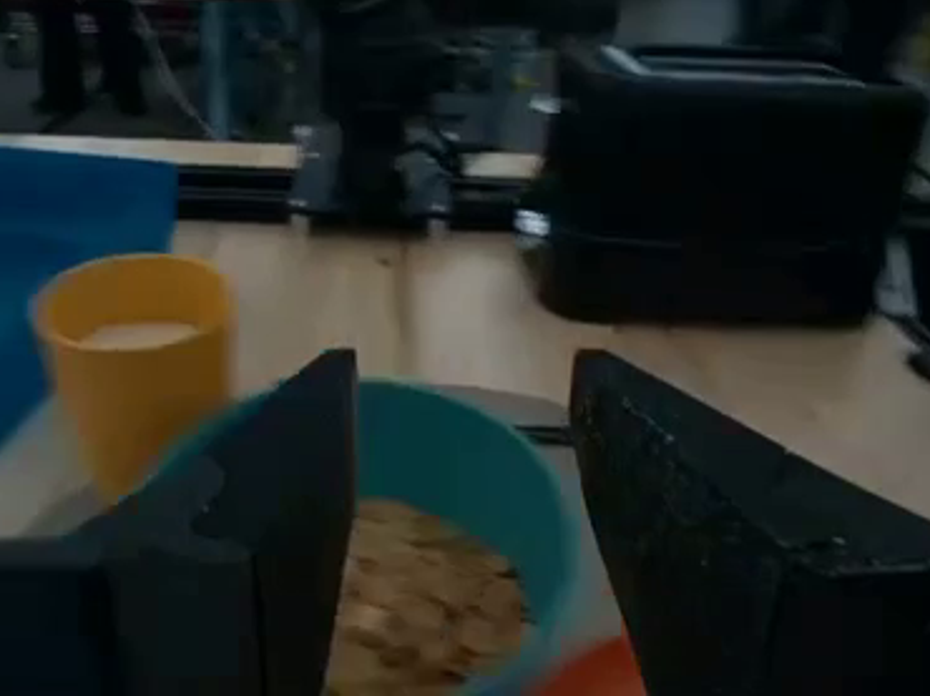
(1) Compared with the left side of the image, does the right side show more or less of the cup? Return JSON.
Solution: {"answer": "less"}
(2) Would the cup sit on the right once the photo is rotated through 180 degrees? Return JSON.
Solution: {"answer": "yes"}
